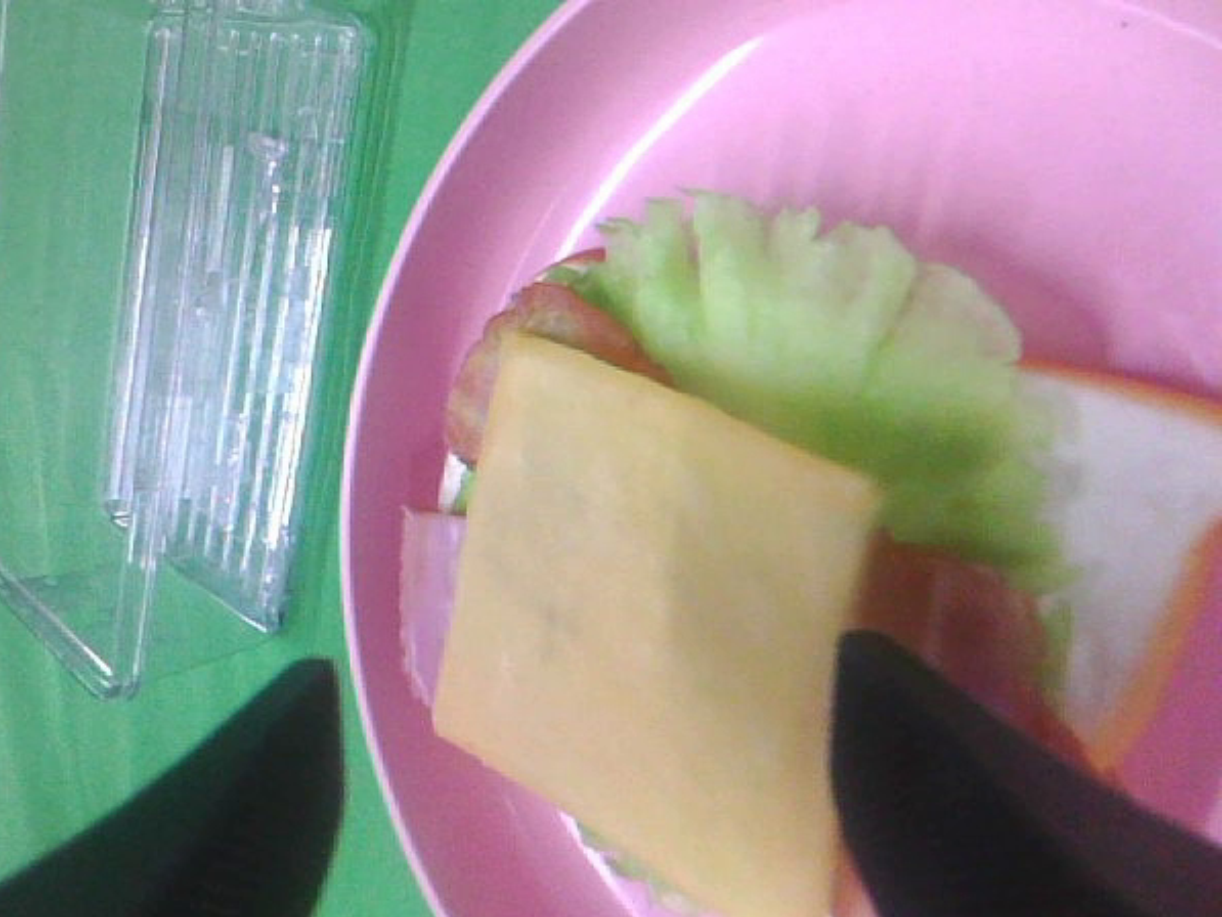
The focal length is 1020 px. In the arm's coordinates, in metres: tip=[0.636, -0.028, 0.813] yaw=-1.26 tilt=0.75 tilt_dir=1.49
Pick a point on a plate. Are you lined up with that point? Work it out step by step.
Plate: at (1032, 142)
Where the gripper would land if lowered vertically: (758, 639)
Offset right in the picture ≈ 0.028 m
Offset up in the picture ≈ 0.074 m
Picture right, in the arm's axes = (cos(yaw), sin(yaw)) = (cos(-1.26), sin(-1.26)) = (0.306, -0.952)
Picture up, in the arm's axes = (-sin(yaw), cos(yaw)) = (0.952, 0.306)
Move = offset right × picture right + offset up × picture up = 0.028 × (0.306, -0.952) + 0.074 × (0.952, 0.306) = (0.079, -0.004) m
Target = tip + move = (0.636, -0.028) + (0.079, -0.004) = (0.715, -0.032) m
Length of the move = √(0.079² + (-0.004)²) = 0.079 m
Lined up (within 0.02 m)? 0.079 ≥ 0.02, so no
